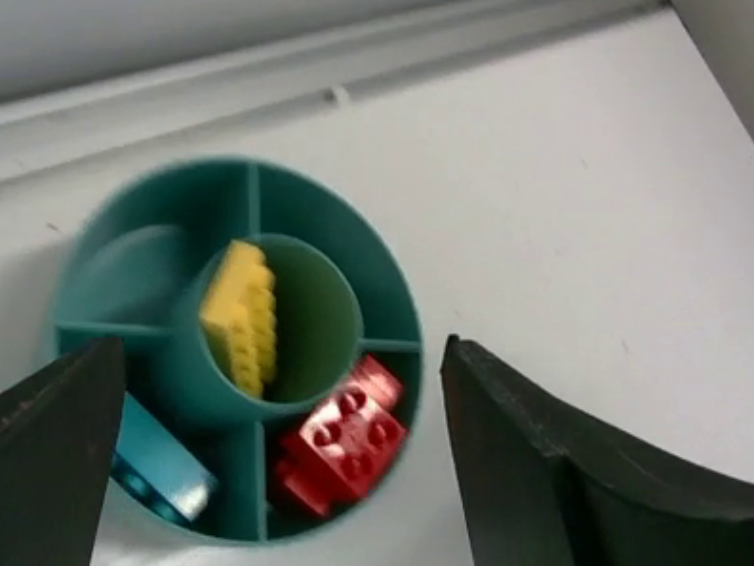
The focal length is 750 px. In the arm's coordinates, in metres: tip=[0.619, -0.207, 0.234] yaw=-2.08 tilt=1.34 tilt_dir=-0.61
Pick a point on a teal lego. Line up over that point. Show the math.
Teal lego: pixel (158, 462)
Going straight down, the gripper lands at: (140, 468)
Offset right in the picture: about 0.007 m
Offset up in the picture: about 0.003 m
Picture right, in the arm's axes = (cos(yaw), sin(yaw)) = (cos(-2.08), sin(-2.08)) = (-0.487, -0.873)
Picture up, in the arm's axes = (-sin(yaw), cos(yaw)) = (0.873, -0.487)
Move = offset right * picture right + offset up * picture up = 0.007 * (-0.487, -0.873) + 0.003 * (0.873, -0.487) = (-0.001, -0.008) m
Goal = tip + move = (0.619, -0.207) + (-0.001, -0.008) = (0.618, -0.215) m
Distance to move = sqrt((-0.001)^2 + (-0.008)^2) = 0.008 m
Lined up before moving (within 0.02 m)? 0.008 < 0.02, so yes
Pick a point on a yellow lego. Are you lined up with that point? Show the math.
Yellow lego: pixel (242, 315)
Going straight down, the gripper lands at: (140, 468)
Offset right in the picture: about 0.020 m
Offset up in the picture: about 0.043 m
Picture right, in the arm's axes = (cos(yaw), sin(yaw)) = (cos(-2.08), sin(-2.08)) = (-0.487, -0.873)
Picture up, in the arm's axes = (-sin(yaw), cos(yaw)) = (0.873, -0.487)
Move = offset right * picture right + offset up * picture up = 0.020 * (-0.487, -0.873) + 0.043 * (0.873, -0.487) = (0.028, -0.038) m
Goal = tip + move = (0.619, -0.207) + (0.028, -0.038) = (0.647, -0.245) m
Distance to move = sqrt(0.028^2 + (-0.038)^2) = 0.047 m
Lined up (within 0.02 m)? 0.047 >= 0.02, so no
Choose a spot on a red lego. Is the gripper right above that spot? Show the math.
Red lego: pixel (347, 437)
Going straight down, the gripper lands at: (140, 468)
Offset right in the picture: about 0.068 m
Offset up in the picture: about 0.010 m
Picture right, in the arm's axes = (cos(yaw), sin(yaw)) = (cos(-2.08), sin(-2.08)) = (-0.487, -0.873)
Picture up, in the arm's axes = (-sin(yaw), cos(yaw)) = (0.873, -0.487)
Move = offset right * picture right + offset up * picture up = 0.068 * (-0.487, -0.873) + 0.010 * (0.873, -0.487) = (-0.024, -0.064) m
Goal = tip + move = (0.619, -0.207) + (-0.024, -0.064) = (0.595, -0.271) m
Distance to move = sqrt((-0.024)^2 + (-0.064)^2) = 0.068 m
Lined up (within 0.02 m)? 0.068 >= 0.02, so no
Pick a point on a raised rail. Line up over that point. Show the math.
Raised rail: pixel (269, 61)
Going straight down, the gripper lands at: (140, 468)
Offset right in the picture: about 0.075 m
Offset up in the picture: about 0.272 m
Picture right, in the arm's axes = (cos(yaw), sin(yaw)) = (cos(-2.08), sin(-2.08)) = (-0.487, -0.873)
Picture up, in the arm's axes = (-sin(yaw), cos(yaw)) = (0.873, -0.487)
Move = offset right * picture right + offset up * picture up = 0.075 * (-0.487, -0.873) + 0.272 * (0.873, -0.487) = (0.201, -0.198) m
Goal = tip + move = (0.619, -0.207) + (0.201, -0.198) = (0.820, -0.405) m
Distance to move = sqrt(0.201^2 + (-0.198)^2) = 0.282 m
Lined up before moving (within 0.02 m)? 0.282 >= 0.02, so no
